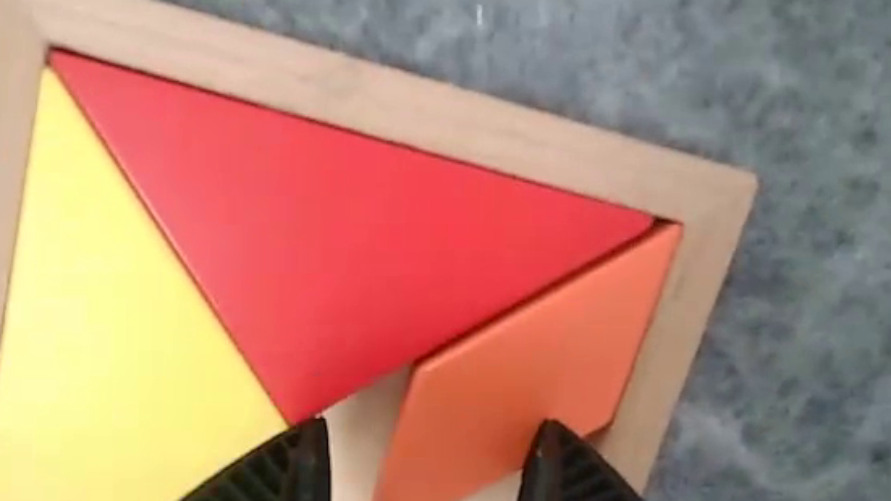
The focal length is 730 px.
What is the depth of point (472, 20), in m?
0.117
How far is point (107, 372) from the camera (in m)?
0.120
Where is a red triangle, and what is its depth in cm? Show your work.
Location: (343, 249)
Endpoints: (278, 404), (353, 133)
Size in pixels = sqrt((353 - 278)^2 + (404 - 133)^2) = 281 px
True size ≈ 4.5 cm
Depth = focal length * true size / size in pixels = 730 * 4.5 / 281 = 11.7 cm
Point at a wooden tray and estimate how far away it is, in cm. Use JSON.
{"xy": [343, 94], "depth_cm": 11.0}
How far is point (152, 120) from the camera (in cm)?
11.0
